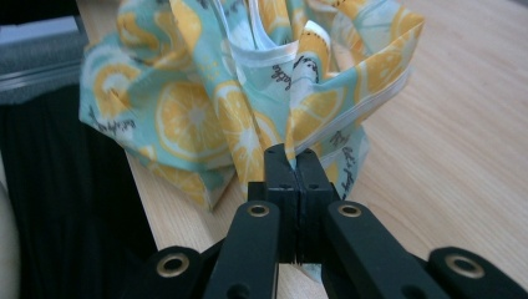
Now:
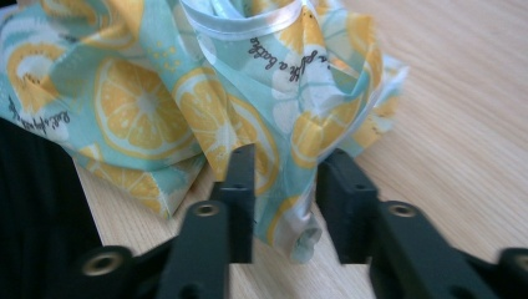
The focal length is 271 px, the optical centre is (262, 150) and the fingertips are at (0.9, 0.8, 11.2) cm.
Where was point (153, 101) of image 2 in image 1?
[201, 115]
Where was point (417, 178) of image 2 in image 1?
[413, 198]
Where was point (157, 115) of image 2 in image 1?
[203, 126]
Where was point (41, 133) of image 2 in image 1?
[112, 135]
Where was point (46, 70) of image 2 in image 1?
[124, 86]
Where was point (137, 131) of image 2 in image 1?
[186, 137]
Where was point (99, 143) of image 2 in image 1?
[154, 145]
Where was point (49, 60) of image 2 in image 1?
[125, 78]
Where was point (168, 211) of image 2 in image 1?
[210, 205]
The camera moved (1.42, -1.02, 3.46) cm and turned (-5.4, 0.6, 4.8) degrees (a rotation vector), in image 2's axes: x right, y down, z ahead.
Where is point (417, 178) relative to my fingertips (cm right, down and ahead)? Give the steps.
In image 1: (413, 198)
Lens distortion: small
Without the rotation = (413, 198) rotated by (5.4, -0.6, -4.8) degrees = (410, 159)
Shift in y = 159 - 178 = -19 px
Pixels from centre = 159 - 150 = 9 px
Depth = (focal length * move down - pixels from centre * move ahead) / shift = (271 * (-1.02) - 9 * 3.46) / (-19) = (-276.42 - 31.14) / (-19) = -307.56 / (-19) = 16.2 cm
Right of the camera = (x - centre x) * depth / focal length = (417 - 262) * 16.2 / 271 = 9.3 cm
Down from the camera = (y - centre y) * depth / focal length = (178 - 150) * 16.2 / 271 = 1.7 cm
Offset = (right, down, depth) - fingertips = (9.3, 1.7, 16.2) - (0.9, 0.8, 11.2) = (8.4, 0.9, 5.0) cm
Would closing now pinch that exact spot? no
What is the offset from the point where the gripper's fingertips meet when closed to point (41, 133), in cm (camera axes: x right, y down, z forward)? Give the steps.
In image 1: (112, 135)
Lens distortion: small
Without the rotation = (112, 135) rotated by (5.4, -0.6, -4.8) degrees = (105, 122)
Shift in x = 105 - 41 = 64 px
Pixels from centre = 105 - 262 = -157 px
Depth = (focal length * move right - pixels from centre * move ahead) / shift = (271 * 1.42 - (-157) * 3.46) / 64 = (384.82 - (-543.22)) / 64 = 928.04 / 64 = 14.5 cm
Right of the camera ~ -12.0 cm
Down from the camera ~ -0.9 cm
Offset = (right, down, depth) - fingertips = (-12.0, -0.9, 14.5) - (0.9, 0.8, 11.2) = (-12.9, -1.7, 3.3) cm
Would closing now pinch that exact spot? no
